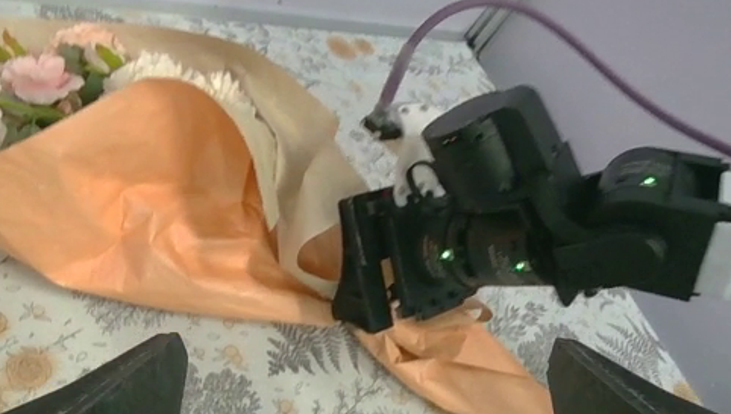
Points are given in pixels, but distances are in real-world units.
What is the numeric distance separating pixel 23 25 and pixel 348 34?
1.262ft

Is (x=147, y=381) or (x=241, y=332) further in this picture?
(x=241, y=332)

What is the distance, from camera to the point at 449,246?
1.396 ft

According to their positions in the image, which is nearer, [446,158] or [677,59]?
[446,158]

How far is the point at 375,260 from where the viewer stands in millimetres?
466

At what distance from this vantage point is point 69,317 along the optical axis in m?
0.455

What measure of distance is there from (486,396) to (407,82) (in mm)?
435

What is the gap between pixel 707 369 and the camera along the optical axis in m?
0.825

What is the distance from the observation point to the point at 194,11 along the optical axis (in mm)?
731

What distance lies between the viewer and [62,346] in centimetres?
44.1

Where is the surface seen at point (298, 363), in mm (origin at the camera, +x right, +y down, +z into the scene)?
(-55, 127, 523)

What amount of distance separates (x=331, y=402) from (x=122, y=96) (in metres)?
0.277

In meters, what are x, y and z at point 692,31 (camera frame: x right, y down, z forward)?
(0.403, -0.216, 0.811)

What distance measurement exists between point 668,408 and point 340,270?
396mm

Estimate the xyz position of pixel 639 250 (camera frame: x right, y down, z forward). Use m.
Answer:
(0.144, 0.023, 0.338)

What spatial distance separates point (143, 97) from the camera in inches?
16.44

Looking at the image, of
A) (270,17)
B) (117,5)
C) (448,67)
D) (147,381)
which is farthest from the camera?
(448,67)

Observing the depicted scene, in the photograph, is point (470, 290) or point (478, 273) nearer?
point (478, 273)

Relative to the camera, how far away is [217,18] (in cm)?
74.3

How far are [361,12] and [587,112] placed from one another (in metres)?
0.344

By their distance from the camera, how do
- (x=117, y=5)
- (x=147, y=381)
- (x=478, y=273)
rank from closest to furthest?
(x=147, y=381), (x=478, y=273), (x=117, y=5)

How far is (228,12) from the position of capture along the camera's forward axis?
2.488 ft

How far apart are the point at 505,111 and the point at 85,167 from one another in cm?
26.2
